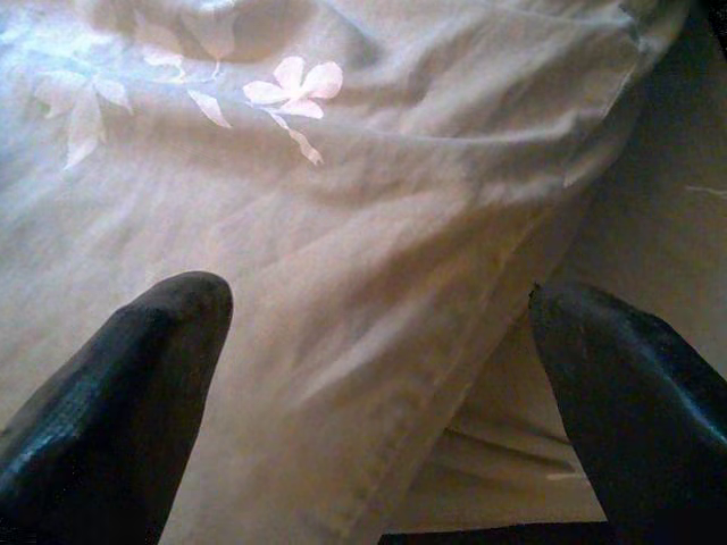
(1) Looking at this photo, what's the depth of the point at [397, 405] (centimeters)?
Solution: 16.0 cm.
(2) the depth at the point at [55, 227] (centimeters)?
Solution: 15.3 cm.
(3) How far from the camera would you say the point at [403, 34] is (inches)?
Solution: 7.0 in.
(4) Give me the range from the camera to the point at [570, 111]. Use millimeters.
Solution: 182 mm.
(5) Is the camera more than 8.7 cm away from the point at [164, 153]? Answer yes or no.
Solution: Yes.
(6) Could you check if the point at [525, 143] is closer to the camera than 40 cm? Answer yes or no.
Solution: Yes.
